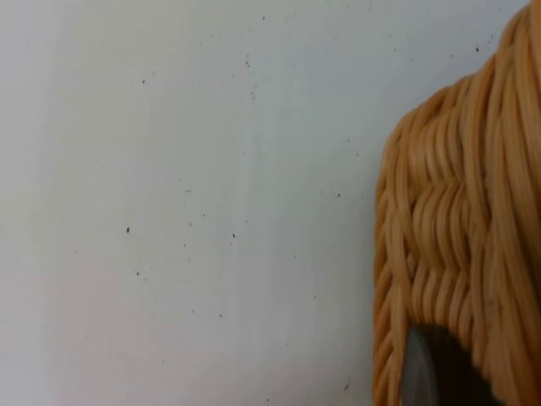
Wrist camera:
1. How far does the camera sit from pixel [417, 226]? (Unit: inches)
5.1 inches.
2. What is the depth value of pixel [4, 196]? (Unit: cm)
14.3 centimetres.
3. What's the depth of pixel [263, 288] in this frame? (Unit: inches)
7.1 inches.
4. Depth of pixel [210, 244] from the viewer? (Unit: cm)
17.2 centimetres.
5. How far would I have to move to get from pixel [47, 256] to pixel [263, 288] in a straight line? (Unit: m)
0.070 metres.
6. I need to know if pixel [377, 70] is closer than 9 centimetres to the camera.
No.
